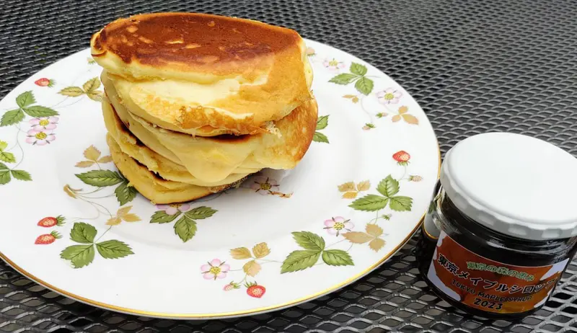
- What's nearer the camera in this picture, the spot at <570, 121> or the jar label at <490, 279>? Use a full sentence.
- When the spot at <570, 121> and the jar label at <490, 279> are compared by distance to the camera, the closer is the jar label at <490, 279>.
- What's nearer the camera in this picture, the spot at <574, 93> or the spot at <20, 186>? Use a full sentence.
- When the spot at <574, 93> and the spot at <20, 186> are compared by distance to the camera, the closer is the spot at <20, 186>.
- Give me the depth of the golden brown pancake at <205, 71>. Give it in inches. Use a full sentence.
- The estimated depth of the golden brown pancake at <205, 71> from the camera is 14.4 inches.
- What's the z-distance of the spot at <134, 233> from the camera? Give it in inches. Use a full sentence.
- The picture puts the spot at <134, 233> at a depth of 14.5 inches.
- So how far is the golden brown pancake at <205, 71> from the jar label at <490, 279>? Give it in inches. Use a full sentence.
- The estimated distance from the jar label at <490, 279> to the golden brown pancake at <205, 71> is 6.1 inches.
